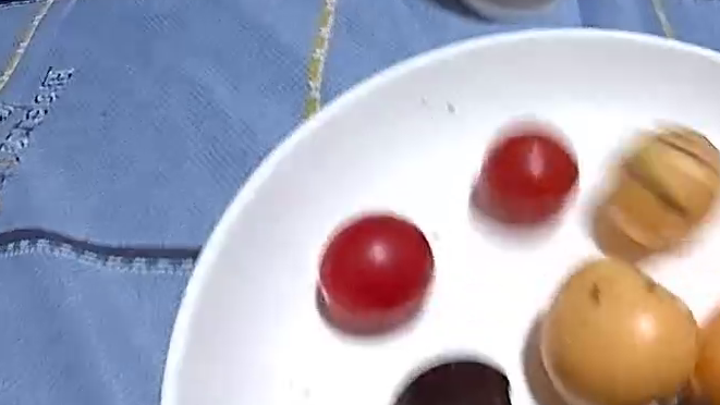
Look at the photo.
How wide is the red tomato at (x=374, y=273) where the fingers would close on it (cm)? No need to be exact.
3 centimetres.
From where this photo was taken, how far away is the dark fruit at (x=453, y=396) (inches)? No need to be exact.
6 inches.
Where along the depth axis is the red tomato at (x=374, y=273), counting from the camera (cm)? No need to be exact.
17 centimetres.
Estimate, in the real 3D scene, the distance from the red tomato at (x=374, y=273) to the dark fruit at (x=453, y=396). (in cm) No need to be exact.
4 centimetres.
